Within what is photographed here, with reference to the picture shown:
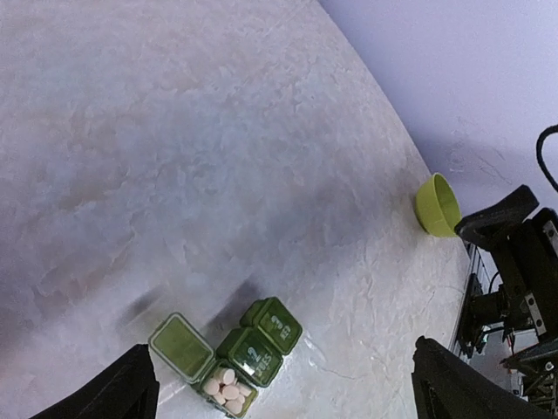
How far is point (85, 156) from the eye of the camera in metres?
0.185

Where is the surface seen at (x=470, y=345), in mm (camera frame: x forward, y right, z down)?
(446, 343, 243)

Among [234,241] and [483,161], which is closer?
[234,241]

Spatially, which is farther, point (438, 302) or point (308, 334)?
point (438, 302)

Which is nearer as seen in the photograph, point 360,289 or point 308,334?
point 308,334

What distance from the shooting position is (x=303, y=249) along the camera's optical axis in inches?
11.35

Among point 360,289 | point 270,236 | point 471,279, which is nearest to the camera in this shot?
point 270,236

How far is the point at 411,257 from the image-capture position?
0.419 m

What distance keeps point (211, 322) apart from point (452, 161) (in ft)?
2.113

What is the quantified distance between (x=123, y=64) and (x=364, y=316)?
0.343m

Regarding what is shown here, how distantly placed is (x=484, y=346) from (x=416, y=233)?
1.158 feet

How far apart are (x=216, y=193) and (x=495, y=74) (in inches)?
24.17

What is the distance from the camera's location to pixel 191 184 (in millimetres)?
235

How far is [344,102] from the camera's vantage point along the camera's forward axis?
44.9 cm

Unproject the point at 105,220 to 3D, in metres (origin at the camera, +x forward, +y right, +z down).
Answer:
(0.183, -0.116, 0.007)

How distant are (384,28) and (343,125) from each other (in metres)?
0.368

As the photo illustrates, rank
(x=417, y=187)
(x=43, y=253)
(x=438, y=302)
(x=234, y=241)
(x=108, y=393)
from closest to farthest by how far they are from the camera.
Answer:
(x=108, y=393)
(x=43, y=253)
(x=234, y=241)
(x=438, y=302)
(x=417, y=187)

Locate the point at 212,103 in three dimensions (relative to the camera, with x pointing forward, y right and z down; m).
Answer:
(0.277, -0.064, -0.101)

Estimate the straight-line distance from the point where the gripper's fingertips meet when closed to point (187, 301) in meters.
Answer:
0.126

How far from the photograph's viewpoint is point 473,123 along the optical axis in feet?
1.846

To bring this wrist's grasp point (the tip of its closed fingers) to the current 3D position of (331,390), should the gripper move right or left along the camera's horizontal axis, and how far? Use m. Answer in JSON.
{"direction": "right", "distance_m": 0.047}

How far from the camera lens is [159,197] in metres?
0.213

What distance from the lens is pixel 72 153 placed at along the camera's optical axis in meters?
0.179

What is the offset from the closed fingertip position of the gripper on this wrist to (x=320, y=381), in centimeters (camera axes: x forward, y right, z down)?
(15.1, 3.5, 10.3)

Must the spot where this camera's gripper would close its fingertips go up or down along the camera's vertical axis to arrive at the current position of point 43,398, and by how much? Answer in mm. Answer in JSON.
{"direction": "down", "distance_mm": 58}

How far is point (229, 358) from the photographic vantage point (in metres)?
0.180

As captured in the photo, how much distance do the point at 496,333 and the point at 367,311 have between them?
1.893 ft
